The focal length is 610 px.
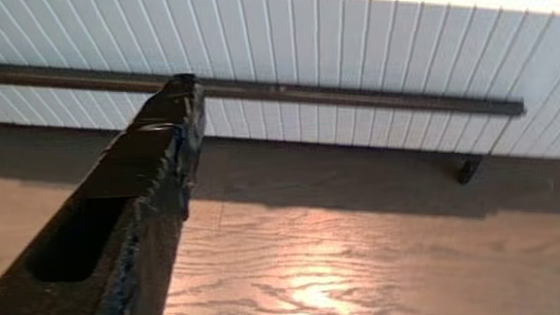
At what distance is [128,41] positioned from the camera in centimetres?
58.8

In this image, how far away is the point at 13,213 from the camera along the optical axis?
0.88m

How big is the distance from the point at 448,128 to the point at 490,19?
197 mm

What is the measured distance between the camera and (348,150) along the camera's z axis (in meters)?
0.88

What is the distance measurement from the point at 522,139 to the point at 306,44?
29.3 centimetres

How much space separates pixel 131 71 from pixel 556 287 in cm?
59.3

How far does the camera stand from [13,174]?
89.8 cm

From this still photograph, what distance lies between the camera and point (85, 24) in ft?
1.87

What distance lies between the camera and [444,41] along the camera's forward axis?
52.5 centimetres

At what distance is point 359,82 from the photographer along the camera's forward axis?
60.5 cm

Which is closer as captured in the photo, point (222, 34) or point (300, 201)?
point (222, 34)

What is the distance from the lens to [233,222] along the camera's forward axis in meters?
0.85

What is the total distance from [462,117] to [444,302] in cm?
27.5

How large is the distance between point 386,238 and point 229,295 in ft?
0.72

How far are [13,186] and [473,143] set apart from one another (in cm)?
62.8

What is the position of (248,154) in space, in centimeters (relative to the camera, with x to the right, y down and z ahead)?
(-4.3, -0.6, 88.5)

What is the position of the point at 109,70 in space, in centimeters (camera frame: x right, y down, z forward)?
(-17.1, -8.9, 63.8)

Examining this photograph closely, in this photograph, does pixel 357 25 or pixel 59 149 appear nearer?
pixel 357 25

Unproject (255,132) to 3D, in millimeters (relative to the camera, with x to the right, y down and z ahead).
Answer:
(-27, -31, 752)

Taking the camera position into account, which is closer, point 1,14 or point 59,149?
point 1,14

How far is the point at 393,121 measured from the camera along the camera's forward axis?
0.67 m
